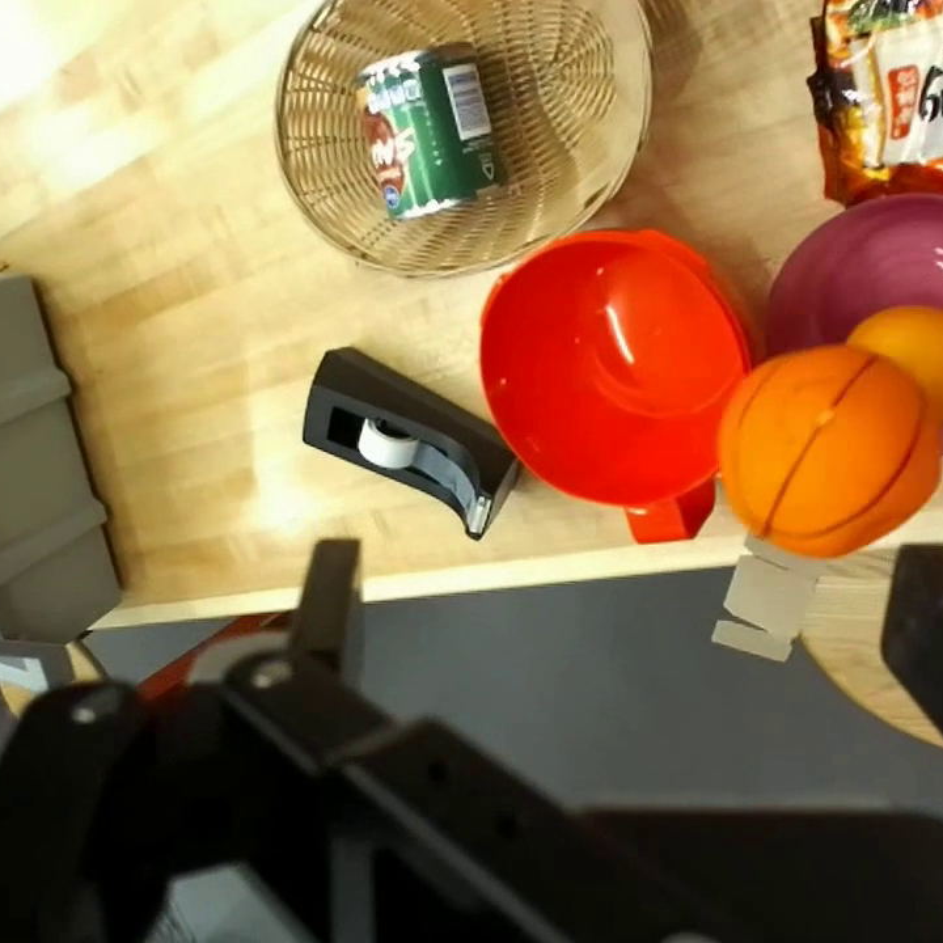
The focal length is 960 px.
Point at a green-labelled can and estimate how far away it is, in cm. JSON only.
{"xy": [428, 129], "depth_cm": 47.5}
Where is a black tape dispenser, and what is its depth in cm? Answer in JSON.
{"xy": [381, 423], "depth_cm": 60.1}
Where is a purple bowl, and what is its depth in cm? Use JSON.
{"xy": [912, 250], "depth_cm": 43.9}
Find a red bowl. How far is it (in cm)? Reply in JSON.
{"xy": [614, 362], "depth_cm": 53.9}
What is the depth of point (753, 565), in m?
0.549
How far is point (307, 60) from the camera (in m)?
0.521
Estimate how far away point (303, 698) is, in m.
0.109
